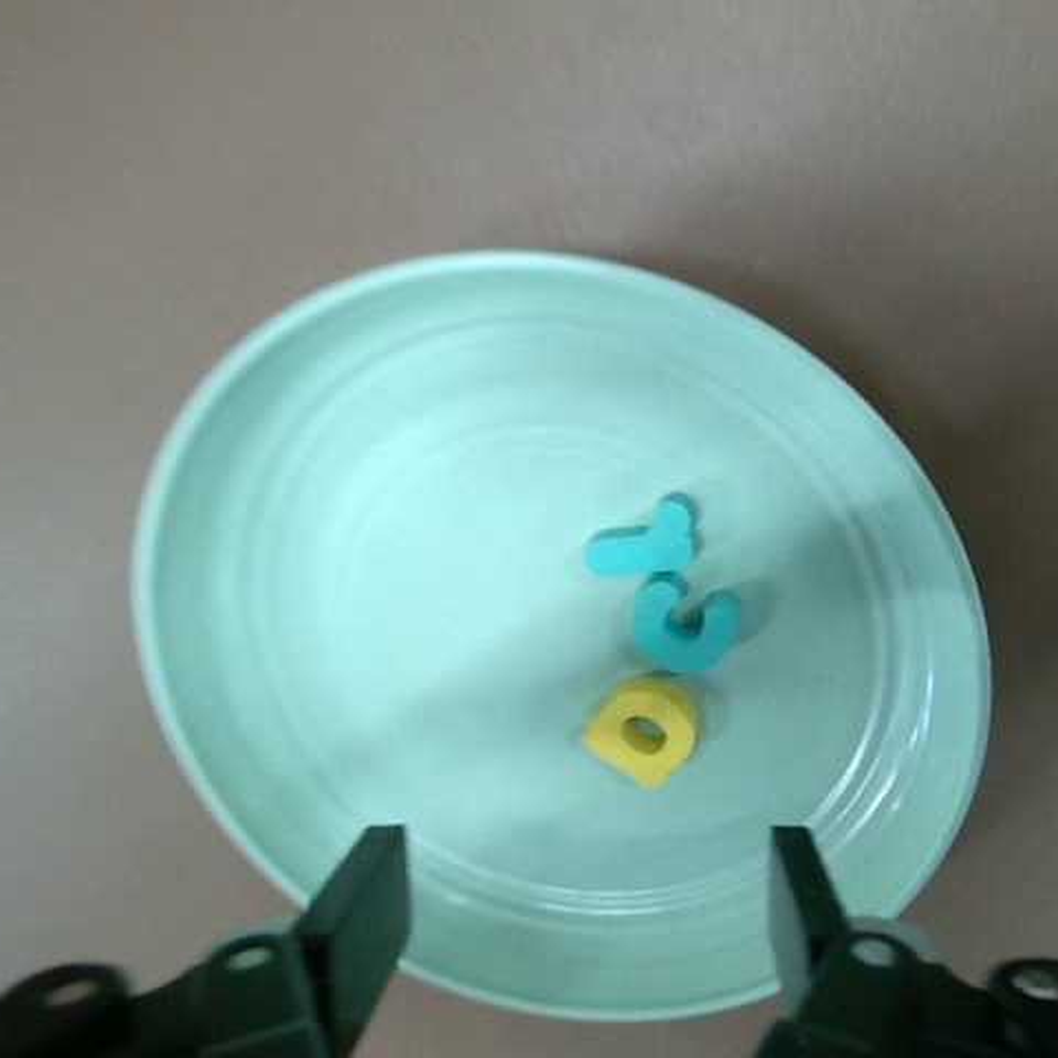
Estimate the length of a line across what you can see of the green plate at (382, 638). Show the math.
Physical size ≈ 19.4 cm
Edges: (192, 401), (935, 863)
Apparent size = √((935 − 192)² + (863 − 401)²) = 875 px
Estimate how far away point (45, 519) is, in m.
0.228
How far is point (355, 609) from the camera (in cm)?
21.5
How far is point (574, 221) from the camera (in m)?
0.181
